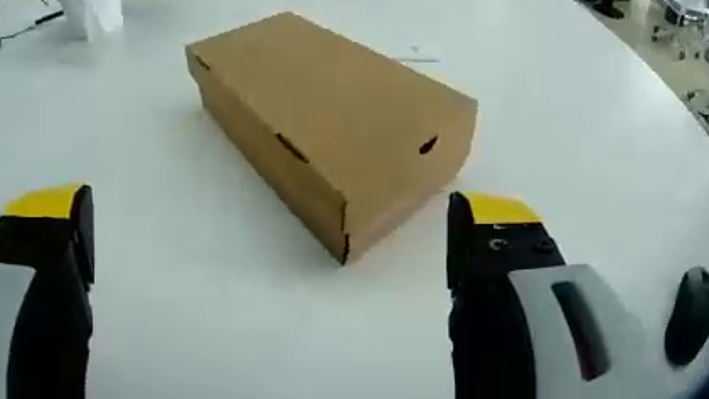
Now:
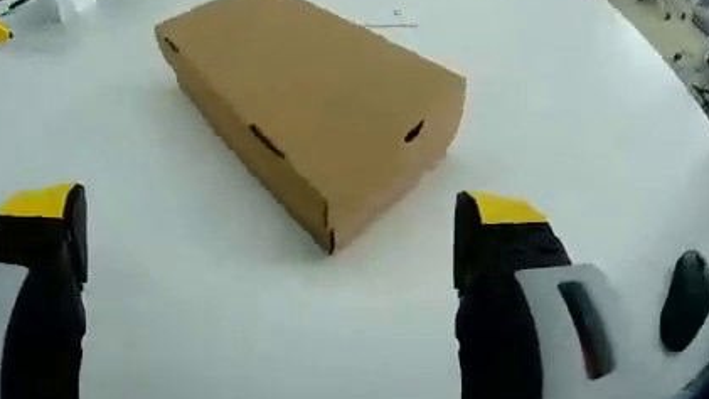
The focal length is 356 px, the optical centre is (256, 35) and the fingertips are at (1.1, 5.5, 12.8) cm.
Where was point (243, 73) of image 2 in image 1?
[270, 89]
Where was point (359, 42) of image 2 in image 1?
[380, 69]
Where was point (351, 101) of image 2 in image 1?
[371, 116]
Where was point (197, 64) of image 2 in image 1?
[226, 82]
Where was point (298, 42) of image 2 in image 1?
[323, 65]
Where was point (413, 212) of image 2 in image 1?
[425, 227]
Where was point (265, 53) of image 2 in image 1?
[291, 73]
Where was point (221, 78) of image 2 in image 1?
[249, 93]
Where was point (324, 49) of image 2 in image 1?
[347, 72]
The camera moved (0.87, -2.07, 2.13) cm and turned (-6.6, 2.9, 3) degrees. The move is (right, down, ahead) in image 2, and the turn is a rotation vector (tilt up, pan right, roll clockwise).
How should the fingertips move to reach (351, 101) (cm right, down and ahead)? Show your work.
Same point in image 1: (371, 116)
Lens distortion: small
With the camera's turn undone = (371, 116) rotated by (6.6, -2.9, -3) degrees = (352, 68)
Shift in y = 68 - 101 = -33 px
Pixels from centre = 68 - 35 = 33 px
Depth = (focal length × move down - pixels from centre × move ahead) / shift = (356 × (-2.07) - 33 × 2.13) / (-33) = (-736.92 - 70.29) / (-33) = -807.21 / (-33) = 24.5 cm
Right of the camera ≈ 6.7 cm
Down from the camera ≈ 4.7 cm
From the fingertips = (right, down, depth) - fingertips = (6.7, 4.7, 24.5) - (1.1, 5.5, 12.8) = (5.6, -0.8, 11.7) cm
Between the fingers? no
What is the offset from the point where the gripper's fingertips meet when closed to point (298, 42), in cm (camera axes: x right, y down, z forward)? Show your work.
Same point in image 1: (323, 65)
Lens distortion: small
With the camera's turn undone = (323, 65) rotated by (6.6, -2.9, -3) degrees = (305, 21)
Shift in y = 21 - 42 = -21 px
Pixels from centre = 21 - 35 = -14 px
Depth = (focal length × move down - pixels from centre × move ahead) / shift = (356 × (-2.07) - (-14) × 2.13) / (-21) = (-736.92 - (-29.82)) / (-21) = -707.1 / (-21) = 33.7 cm
Right of the camera = (x - centre x) × depth / focal length = (298 - 256) × 33.7 / 356 = 4.0 cm
Down from the camera = (y - centre y) × depth / focal length = (42 - 35) × 33.7 / 356 = 0.7 cm
From the fingertips = (right, down, depth) - fingertips = (4.0, 0.7, 33.7) - (1.1, 5.5, 12.8) = (2.9, -4.8, 20.9) cm
Between the fingers? no
